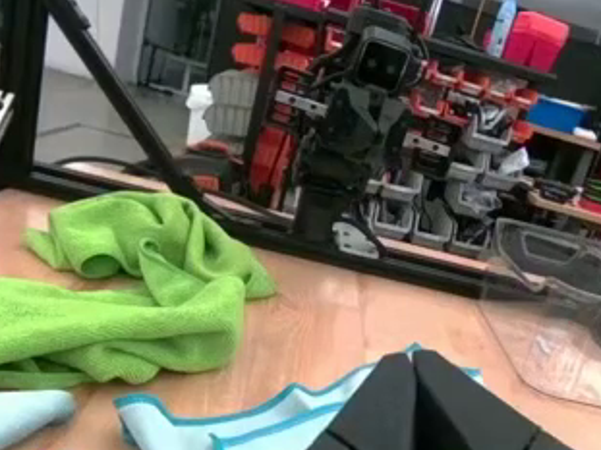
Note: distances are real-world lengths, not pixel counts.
[request] Quick check: how far is the point at (66, 439) from the point at (12, 389)?
[reply] 5.5 centimeters
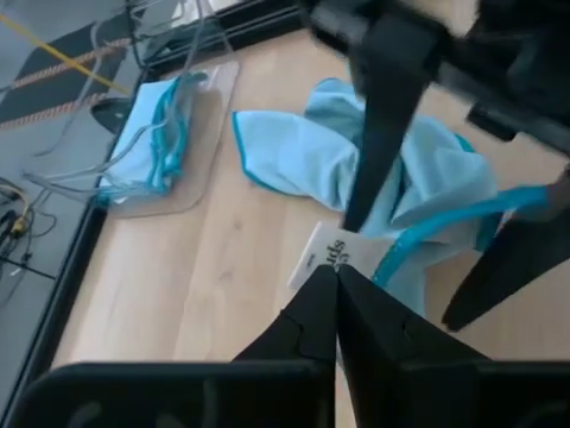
[request] Quick check: how far is the point at (295, 346) from the point at (253, 140)?
[reply] 32.7 centimeters
